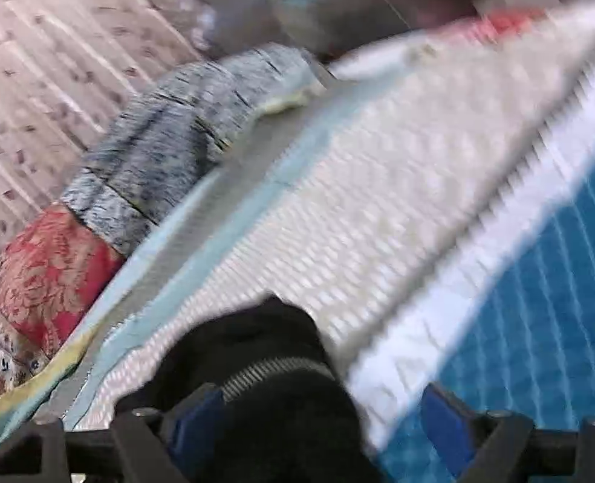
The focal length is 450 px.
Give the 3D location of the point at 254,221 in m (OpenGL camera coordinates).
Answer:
(-0.047, 0.022, -0.489)

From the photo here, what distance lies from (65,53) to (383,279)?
1.314 meters

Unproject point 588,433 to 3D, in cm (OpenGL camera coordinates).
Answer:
(5.8, -3.7, -7.1)

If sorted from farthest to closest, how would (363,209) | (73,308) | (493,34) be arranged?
(73,308) → (493,34) → (363,209)

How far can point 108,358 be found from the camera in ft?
1.606

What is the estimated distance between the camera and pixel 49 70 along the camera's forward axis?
114.5 cm

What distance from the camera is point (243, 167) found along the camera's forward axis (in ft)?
1.998

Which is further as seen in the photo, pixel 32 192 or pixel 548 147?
pixel 32 192

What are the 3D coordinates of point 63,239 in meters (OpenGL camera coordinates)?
(-0.399, 0.011, -0.695)

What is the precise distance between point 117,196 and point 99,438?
27.66 inches

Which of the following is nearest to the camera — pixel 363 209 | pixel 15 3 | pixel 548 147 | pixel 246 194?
pixel 548 147

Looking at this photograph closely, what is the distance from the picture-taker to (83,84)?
1.202 m

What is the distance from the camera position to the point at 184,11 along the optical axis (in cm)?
125.0

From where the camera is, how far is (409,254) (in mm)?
271

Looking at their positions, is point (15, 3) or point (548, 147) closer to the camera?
point (548, 147)

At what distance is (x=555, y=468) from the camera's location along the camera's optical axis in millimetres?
71

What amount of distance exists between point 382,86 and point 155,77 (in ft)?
3.302

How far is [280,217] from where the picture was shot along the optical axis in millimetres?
453

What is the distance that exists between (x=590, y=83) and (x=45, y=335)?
0.787 m

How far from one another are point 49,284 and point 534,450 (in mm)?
752

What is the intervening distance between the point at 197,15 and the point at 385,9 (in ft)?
2.763

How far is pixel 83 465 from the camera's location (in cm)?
7.5
